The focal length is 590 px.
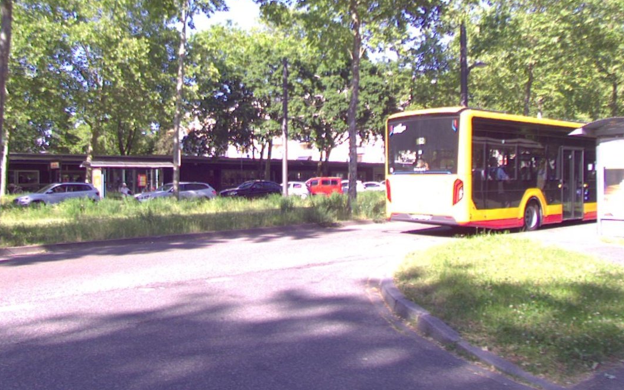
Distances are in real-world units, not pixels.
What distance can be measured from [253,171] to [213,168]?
6.00 meters

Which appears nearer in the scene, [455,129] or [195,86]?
[455,129]

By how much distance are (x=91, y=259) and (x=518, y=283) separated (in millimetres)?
7889

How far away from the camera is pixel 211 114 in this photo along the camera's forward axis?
50609 mm

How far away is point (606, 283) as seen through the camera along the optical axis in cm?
811

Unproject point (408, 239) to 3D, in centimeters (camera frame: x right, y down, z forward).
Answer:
(245, 112, 1563)

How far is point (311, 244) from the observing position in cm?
1435

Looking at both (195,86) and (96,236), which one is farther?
(195,86)

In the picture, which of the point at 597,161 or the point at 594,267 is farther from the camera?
the point at 597,161

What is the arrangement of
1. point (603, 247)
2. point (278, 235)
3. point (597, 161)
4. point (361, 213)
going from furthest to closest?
1. point (361, 213)
2. point (278, 235)
3. point (597, 161)
4. point (603, 247)

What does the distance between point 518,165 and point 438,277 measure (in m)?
10.8

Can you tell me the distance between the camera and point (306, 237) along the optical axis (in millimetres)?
16251

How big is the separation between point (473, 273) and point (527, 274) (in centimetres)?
79

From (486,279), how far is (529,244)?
4752mm

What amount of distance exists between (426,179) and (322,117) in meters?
39.9

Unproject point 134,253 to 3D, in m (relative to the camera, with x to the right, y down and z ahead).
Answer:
(-3.88, 1.24, 12.59)

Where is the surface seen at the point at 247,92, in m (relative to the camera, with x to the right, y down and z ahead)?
(-5.89, -9.01, 52.64)

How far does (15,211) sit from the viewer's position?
76.0 ft

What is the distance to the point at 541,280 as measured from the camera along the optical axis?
8.24 meters

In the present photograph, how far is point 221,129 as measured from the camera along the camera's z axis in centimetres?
5120

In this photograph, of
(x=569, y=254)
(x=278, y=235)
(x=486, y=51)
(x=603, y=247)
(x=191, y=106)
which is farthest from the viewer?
(x=191, y=106)

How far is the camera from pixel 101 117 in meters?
40.4

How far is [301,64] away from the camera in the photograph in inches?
2065
